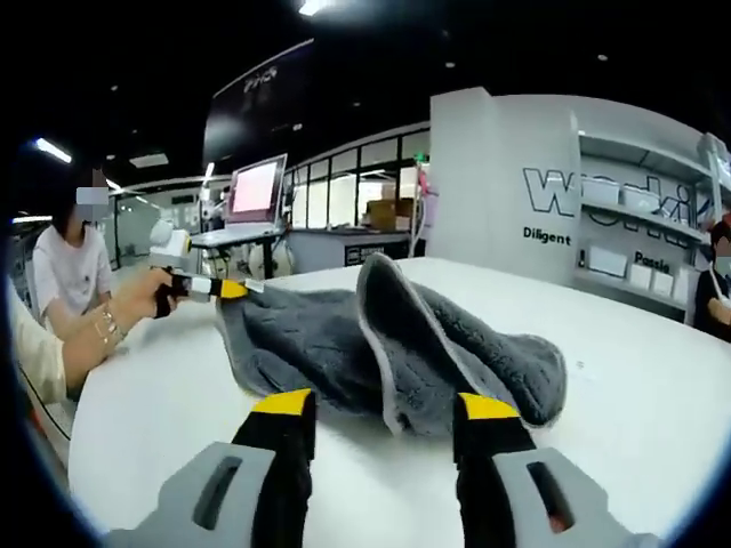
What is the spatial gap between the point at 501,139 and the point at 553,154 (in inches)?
22.74

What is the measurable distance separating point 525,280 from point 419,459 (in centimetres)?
80.0

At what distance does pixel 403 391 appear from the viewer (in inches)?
6.43

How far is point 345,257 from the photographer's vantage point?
2215 mm

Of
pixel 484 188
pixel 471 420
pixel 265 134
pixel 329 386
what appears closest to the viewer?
pixel 471 420

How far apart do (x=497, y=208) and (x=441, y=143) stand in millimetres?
986

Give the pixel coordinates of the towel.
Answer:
[388, 332]

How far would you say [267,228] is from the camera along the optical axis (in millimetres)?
663

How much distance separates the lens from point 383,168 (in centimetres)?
379.3

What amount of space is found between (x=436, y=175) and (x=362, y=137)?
7.430ft

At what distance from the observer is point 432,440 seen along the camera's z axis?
169mm

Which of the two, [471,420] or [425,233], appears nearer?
[471,420]

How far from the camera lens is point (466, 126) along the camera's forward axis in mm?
2138

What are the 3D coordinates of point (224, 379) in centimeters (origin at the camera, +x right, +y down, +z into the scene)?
(-17.5, 10.7, 21.8)

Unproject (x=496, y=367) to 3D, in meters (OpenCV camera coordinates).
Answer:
(0.095, 0.066, 0.171)

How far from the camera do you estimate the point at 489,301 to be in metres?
0.519

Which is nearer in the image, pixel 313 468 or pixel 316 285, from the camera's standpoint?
pixel 313 468

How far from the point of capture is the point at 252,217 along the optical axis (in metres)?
0.722
